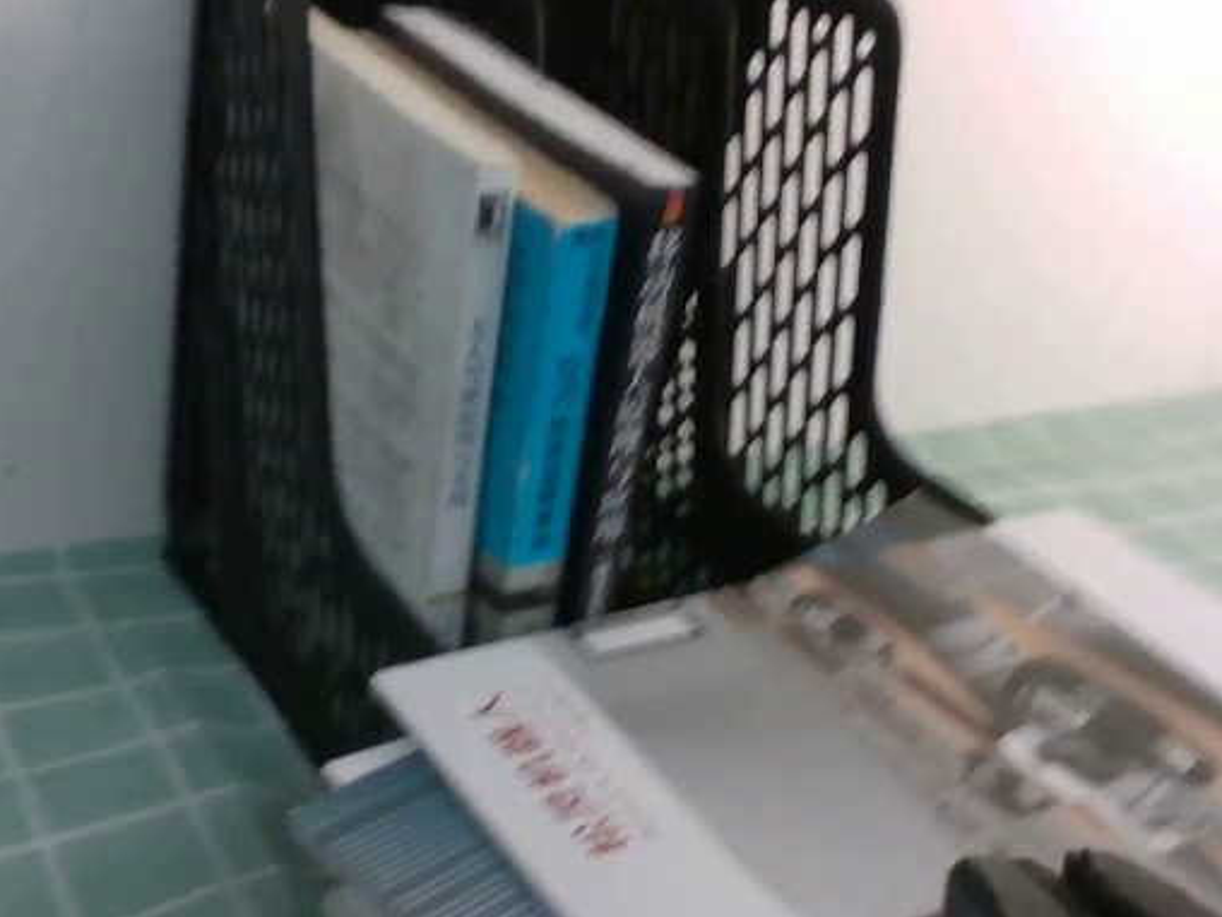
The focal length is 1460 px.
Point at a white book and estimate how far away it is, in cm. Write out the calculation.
Position in the image: (414, 184)
Opposite edges: (412, 76), (439, 636)
Apparent span = √((439 - 412)² + (636 - 76)²) = 561 px
Physical span ≈ 15.5 cm
Depth = focal length × physical span / apparent span = 1460 × 15.5 / 561 = 40.3 cm
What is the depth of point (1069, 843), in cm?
38.5
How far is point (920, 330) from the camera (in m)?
0.79
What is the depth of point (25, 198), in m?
0.54
